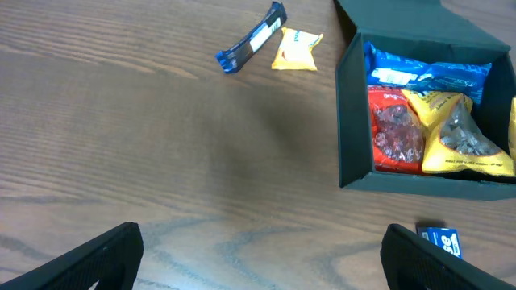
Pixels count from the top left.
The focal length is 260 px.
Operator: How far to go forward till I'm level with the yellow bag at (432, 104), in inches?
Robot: Around 10.1 in.
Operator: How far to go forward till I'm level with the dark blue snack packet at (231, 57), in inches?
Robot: Around 11.8 in.
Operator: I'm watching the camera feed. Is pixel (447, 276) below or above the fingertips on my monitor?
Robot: Below.
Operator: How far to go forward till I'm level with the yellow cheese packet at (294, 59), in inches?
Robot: Around 12.2 in.
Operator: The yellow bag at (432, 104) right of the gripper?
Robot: Yes.
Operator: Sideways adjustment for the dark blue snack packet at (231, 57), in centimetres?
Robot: Left: 3.8 cm.
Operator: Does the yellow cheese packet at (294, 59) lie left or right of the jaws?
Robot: Right.
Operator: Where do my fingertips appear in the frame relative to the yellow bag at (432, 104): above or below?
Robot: Below.
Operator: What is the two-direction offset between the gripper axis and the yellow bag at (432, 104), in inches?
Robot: Right: 8.8 in, then down: 1.1 in.
